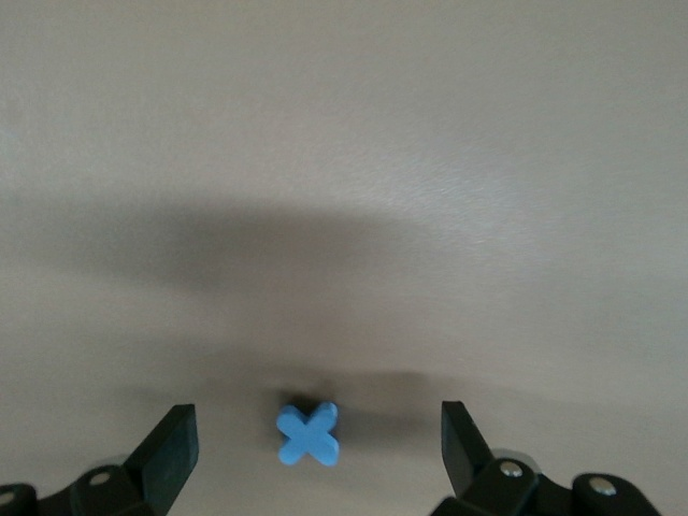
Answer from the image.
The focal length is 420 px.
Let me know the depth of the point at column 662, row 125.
164 millimeters

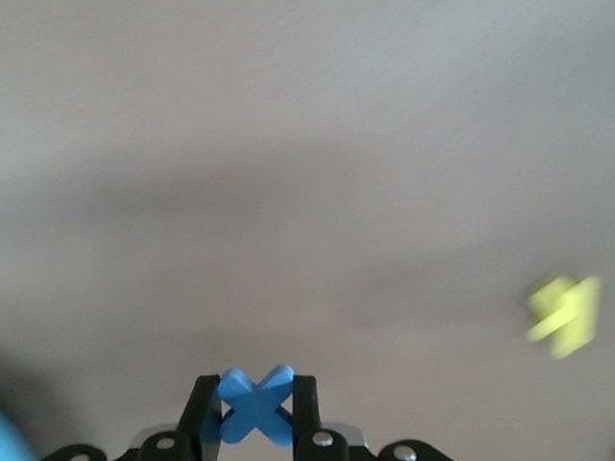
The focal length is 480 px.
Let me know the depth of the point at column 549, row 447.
251 millimeters

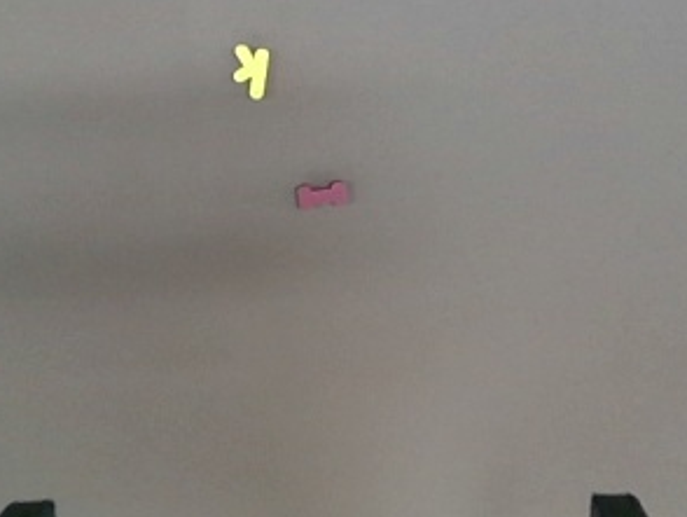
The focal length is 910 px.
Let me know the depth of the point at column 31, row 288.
651 millimeters

